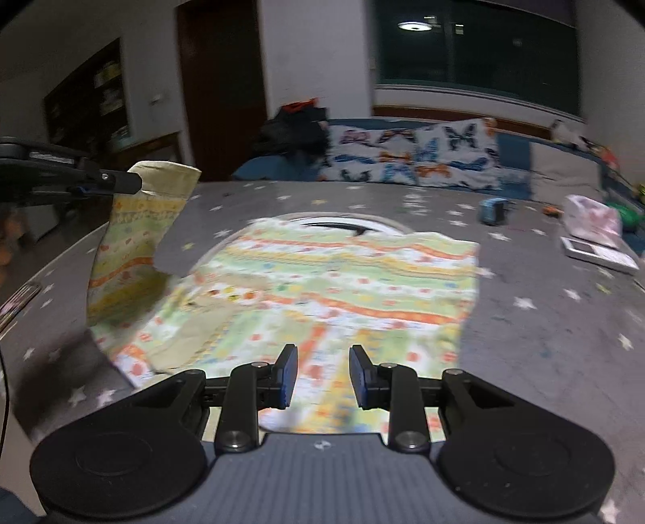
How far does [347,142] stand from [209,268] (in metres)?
1.724

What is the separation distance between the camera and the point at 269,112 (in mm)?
2070

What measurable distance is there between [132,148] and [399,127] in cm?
203.8

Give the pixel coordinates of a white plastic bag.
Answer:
(593, 222)

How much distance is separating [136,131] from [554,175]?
3689 millimetres

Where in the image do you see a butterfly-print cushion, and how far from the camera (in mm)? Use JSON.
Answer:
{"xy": [419, 157], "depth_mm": 1709}

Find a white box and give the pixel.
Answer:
(596,253)

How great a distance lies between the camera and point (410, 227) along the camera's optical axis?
43.5 cm

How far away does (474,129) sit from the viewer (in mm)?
1559

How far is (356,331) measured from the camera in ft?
0.815

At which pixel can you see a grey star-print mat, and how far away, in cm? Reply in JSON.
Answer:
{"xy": [544, 322], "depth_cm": 24.4}

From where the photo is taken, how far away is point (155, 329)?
10.04 inches

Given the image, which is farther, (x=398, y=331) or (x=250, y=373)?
(x=398, y=331)

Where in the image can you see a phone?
(15, 302)

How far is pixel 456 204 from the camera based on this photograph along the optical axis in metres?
0.515

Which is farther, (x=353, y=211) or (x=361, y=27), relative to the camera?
(x=361, y=27)

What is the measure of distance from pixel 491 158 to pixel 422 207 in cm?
153.0

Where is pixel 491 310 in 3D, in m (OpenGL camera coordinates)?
(0.172, -0.031, -0.271)

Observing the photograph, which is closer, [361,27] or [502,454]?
[502,454]

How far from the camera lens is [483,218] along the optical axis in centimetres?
44.4

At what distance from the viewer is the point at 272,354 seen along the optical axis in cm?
23.1

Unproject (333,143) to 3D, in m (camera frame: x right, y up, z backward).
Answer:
(0.075, 0.895, -1.844)
